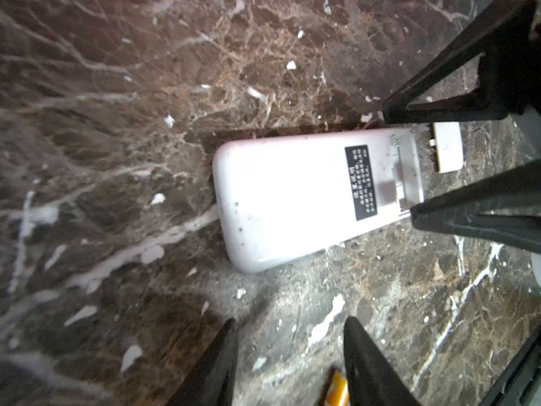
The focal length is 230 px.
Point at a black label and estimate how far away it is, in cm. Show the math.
Location: (361, 181)
Endpoints: (355, 145), (367, 217)
Span in the image = √((367 − 355)² + (217 − 145)²) = 73 px
Physical span ≈ 3.7 cm
Depth = focal length × physical span / span in the image = 230 × 3.7 / 73 = 11.7 cm
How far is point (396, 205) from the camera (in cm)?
13.9
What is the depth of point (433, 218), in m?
0.107
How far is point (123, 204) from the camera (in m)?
0.089
